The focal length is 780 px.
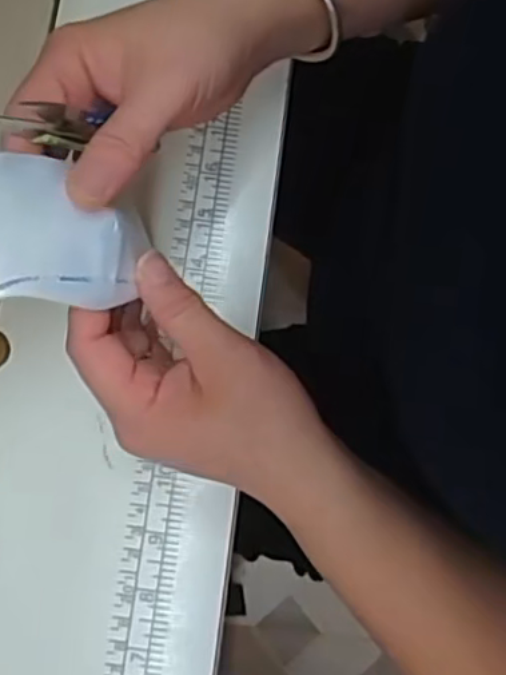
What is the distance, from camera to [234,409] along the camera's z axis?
306 millimetres

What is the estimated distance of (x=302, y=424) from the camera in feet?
1.030

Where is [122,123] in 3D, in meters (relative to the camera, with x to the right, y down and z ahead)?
(-0.048, -0.079, 0.281)

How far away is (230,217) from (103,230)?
0.116 meters

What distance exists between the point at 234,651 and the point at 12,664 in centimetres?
77.8

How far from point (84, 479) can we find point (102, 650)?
2.99 inches

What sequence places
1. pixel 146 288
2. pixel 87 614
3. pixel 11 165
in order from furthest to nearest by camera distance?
pixel 87 614, pixel 146 288, pixel 11 165

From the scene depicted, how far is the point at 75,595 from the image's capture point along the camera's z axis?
1.217ft

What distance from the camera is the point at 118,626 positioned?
0.371 m

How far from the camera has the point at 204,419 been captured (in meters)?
0.304

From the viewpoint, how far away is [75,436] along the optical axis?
1.246 feet

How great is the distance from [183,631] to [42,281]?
187 millimetres

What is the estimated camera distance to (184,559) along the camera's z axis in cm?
37.4

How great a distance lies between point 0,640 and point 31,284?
0.184 m

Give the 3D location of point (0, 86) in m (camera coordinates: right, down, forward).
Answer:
(-0.133, -0.132, 0.395)

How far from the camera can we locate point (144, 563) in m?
0.374

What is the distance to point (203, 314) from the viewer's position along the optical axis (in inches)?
12.29

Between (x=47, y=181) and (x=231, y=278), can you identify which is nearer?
(x=47, y=181)

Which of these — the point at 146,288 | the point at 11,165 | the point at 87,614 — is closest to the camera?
the point at 11,165

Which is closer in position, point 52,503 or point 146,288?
point 146,288

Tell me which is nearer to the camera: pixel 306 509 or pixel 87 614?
pixel 306 509

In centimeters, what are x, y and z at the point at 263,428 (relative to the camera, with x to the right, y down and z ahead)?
(0.4, 3.5, 30.7)
